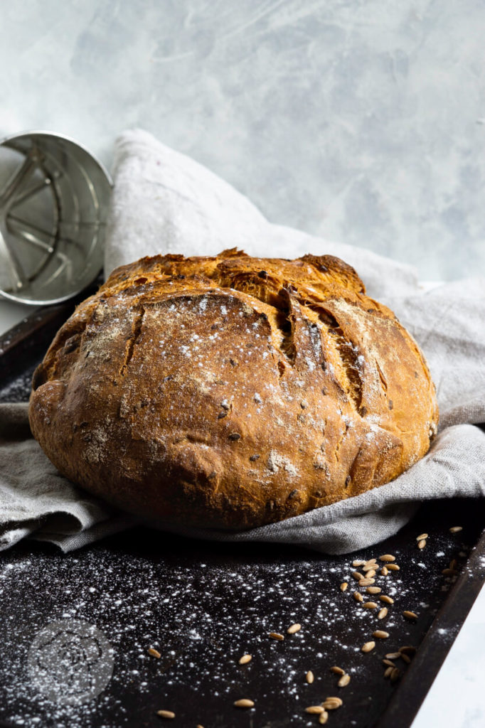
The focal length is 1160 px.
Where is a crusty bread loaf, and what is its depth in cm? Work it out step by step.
Position in the image: (231, 389)
Endpoints: (33, 395), (432, 387)
Size in pixels = √((432 − 33)² + (395 − 387)²) = 399 px
Physical size ≈ 22.0 cm
Depth = focal length × physical size ÷ size in pixels = 1160 × 22.0 ÷ 399 = 64.0 cm
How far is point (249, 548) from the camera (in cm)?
63.6
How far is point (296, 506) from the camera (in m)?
0.628
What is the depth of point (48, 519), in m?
0.636
